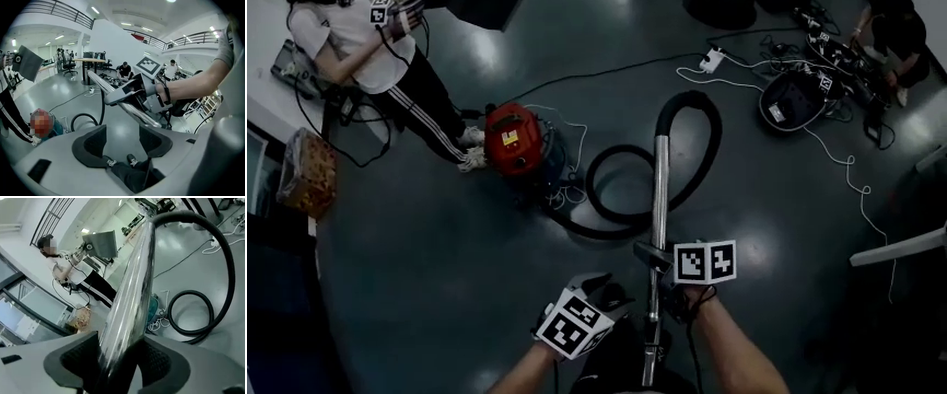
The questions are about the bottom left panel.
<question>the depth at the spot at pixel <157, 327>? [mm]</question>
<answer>896 mm</answer>
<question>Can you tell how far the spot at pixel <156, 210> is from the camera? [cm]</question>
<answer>175.7 cm</answer>
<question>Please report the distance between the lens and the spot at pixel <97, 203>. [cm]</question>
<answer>264.1 cm</answer>
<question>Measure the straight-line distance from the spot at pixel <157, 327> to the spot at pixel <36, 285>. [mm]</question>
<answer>3535 mm</answer>
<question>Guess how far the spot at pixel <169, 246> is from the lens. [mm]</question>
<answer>1514 mm</answer>
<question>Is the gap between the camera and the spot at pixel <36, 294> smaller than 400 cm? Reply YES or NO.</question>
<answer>YES</answer>
